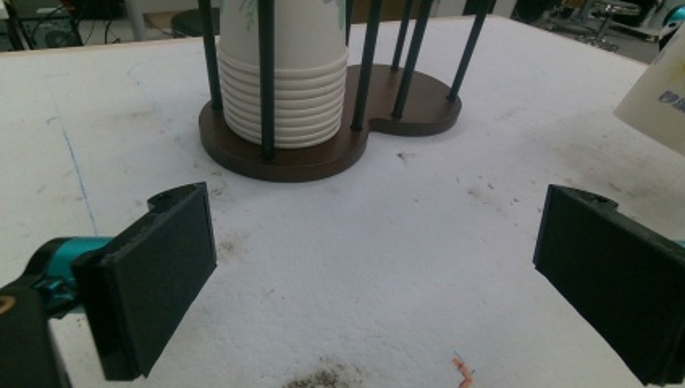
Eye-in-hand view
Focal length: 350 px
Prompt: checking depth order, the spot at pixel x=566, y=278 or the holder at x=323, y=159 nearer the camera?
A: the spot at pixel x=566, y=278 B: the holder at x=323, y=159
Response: A

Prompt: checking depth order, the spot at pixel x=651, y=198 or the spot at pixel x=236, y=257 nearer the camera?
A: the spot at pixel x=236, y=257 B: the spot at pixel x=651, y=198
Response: A

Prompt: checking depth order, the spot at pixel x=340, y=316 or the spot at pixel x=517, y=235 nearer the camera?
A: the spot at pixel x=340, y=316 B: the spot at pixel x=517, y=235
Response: A

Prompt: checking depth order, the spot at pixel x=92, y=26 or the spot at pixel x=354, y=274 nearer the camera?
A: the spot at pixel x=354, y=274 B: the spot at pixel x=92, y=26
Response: A

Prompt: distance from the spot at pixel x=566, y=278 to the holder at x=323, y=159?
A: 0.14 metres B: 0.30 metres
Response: A

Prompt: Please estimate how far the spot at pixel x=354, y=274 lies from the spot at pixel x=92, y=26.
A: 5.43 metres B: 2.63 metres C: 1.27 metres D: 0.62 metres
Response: B

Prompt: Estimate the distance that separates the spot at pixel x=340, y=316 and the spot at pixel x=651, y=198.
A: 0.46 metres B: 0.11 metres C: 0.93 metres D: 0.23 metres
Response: D

